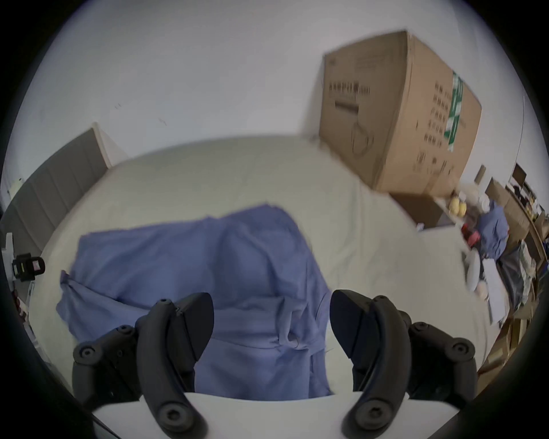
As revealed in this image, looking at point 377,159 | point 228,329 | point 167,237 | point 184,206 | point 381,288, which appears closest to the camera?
point 228,329

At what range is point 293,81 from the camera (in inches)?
25.63

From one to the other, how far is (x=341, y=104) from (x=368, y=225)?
1.865 ft

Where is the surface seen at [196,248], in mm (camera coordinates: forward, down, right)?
(275, 53, -143)

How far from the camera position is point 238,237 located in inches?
11.09

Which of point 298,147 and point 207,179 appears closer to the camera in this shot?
point 207,179

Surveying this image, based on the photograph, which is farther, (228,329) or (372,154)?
(372,154)

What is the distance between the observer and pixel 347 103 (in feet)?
1.67

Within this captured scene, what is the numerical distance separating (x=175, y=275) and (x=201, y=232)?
3.76 inches

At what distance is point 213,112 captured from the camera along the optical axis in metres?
0.73

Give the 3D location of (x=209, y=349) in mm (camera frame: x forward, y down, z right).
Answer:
(163, 176, -88)

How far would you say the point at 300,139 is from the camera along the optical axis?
74.6 cm

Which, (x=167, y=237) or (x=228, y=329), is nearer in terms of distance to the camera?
(x=228, y=329)

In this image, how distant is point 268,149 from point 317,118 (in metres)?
0.45

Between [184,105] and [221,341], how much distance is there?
40.94 inches

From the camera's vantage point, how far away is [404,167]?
0.38 meters

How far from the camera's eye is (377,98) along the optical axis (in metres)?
0.34

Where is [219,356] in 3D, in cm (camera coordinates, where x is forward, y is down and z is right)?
(15.7, 18.1, -7.3)

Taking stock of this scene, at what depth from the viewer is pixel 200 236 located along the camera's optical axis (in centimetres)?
28.9

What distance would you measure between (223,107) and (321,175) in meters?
0.68

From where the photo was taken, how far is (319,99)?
72.9 centimetres

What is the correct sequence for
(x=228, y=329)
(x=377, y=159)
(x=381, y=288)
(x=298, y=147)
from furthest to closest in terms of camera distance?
(x=298, y=147), (x=377, y=159), (x=381, y=288), (x=228, y=329)

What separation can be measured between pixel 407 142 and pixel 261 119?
0.74m
